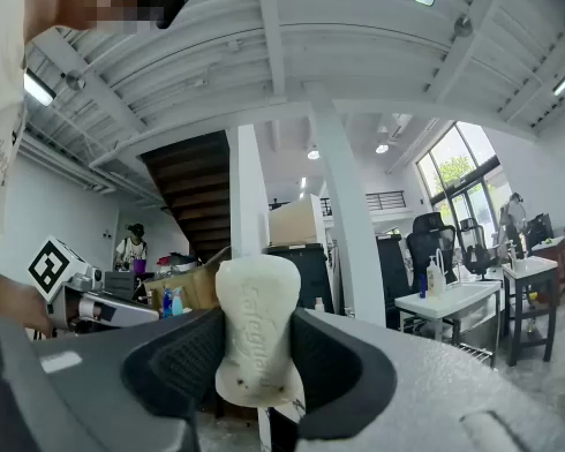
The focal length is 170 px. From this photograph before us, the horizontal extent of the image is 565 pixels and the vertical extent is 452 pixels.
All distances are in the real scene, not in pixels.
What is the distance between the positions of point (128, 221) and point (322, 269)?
383.3 centimetres

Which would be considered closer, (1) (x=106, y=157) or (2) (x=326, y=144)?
(2) (x=326, y=144)

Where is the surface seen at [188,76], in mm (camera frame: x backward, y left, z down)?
(-1180, 826, -1408)

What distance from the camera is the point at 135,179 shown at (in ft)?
7.731

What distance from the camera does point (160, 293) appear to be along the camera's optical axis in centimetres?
109.6

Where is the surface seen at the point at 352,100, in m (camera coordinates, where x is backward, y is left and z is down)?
(-1.477, -0.716, -1.220)

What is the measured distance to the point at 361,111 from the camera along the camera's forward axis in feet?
5.292

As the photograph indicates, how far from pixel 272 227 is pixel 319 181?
4.680 meters

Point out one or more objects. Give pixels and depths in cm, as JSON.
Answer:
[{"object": "soap", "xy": [255, 321], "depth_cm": 8.4}]

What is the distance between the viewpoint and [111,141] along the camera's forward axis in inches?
59.29

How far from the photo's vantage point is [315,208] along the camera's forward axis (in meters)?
2.541

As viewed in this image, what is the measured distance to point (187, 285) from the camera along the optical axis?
1.080 m

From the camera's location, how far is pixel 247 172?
1858 millimetres

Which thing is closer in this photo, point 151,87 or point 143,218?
point 151,87

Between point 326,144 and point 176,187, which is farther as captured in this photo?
point 176,187

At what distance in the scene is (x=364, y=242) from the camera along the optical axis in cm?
111.1

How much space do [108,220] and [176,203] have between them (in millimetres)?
1619

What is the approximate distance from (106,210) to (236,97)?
315.4 centimetres
